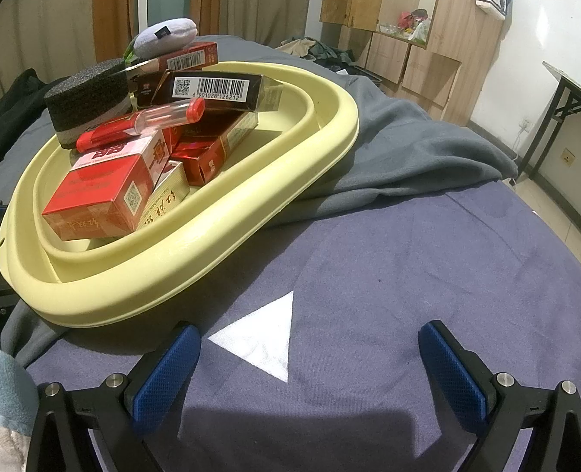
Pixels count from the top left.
<question>Tell me the distance between the spot at x=468, y=100 and the spot at x=354, y=186. Answer in millimeters. Spell it out.</question>
<answer>One thousand nine hundred fifty-nine millimetres.</answer>
<question>What's the distance from my viewpoint to the spot at x=426, y=392 (millimeters)? Spell it out.</question>
<answer>Eighty-two millimetres.</answer>
<question>the depth at the spot at x=468, y=100 (millimeters)? Spell it out.</question>
<answer>One thousand three hundred ninety-five millimetres.</answer>
<question>Let me know the depth of the spot at x=376, y=50. Answer in millimeters. Spell it out.</question>
<answer>One thousand four hundred sixty-six millimetres.</answer>
<question>Camera distance of the spot at x=198, y=159 (millimeters)? Spell it out.</question>
<answer>One hundred twenty-nine millimetres.</answer>
<question>Which one is closer up, the spot at x=233, y=268 or the spot at x=354, y=186?</question>
<answer>The spot at x=233, y=268.</answer>
